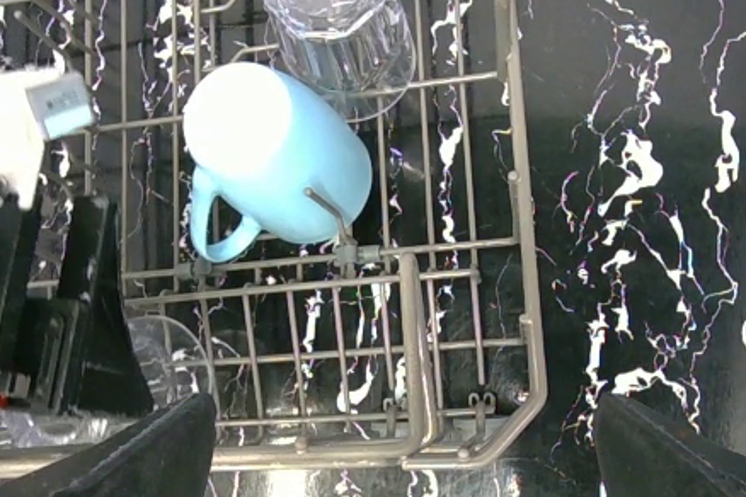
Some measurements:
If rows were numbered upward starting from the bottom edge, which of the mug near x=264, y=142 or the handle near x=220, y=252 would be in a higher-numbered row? The mug.
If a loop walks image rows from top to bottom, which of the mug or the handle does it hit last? The handle.
